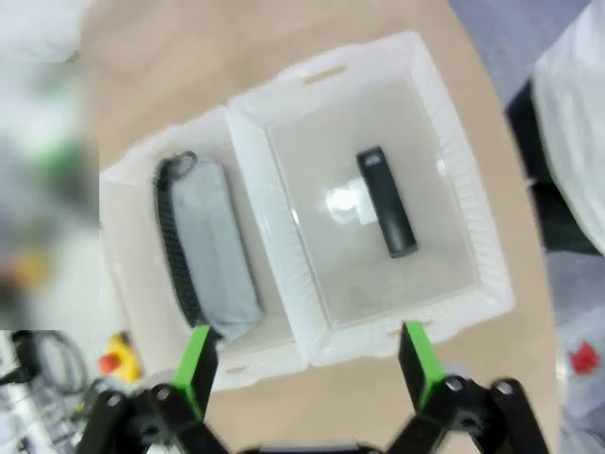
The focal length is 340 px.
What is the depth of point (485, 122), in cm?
34.6
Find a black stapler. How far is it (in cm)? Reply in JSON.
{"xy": [387, 200], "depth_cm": 33.9}
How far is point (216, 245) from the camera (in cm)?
40.8
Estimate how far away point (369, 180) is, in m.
0.343
